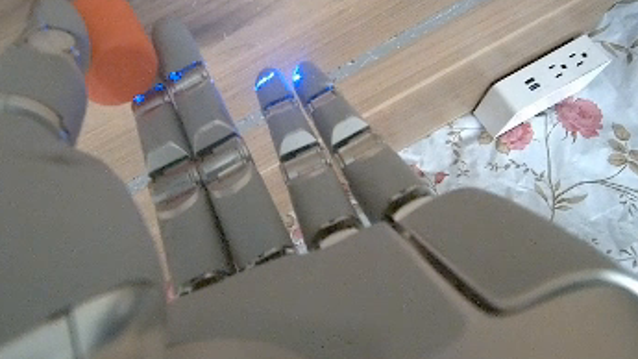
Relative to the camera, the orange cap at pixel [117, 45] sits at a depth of 5 inches.
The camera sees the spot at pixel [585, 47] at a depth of 21 inches.
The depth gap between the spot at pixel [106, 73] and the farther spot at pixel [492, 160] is 18 inches.
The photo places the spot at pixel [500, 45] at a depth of 17 inches.
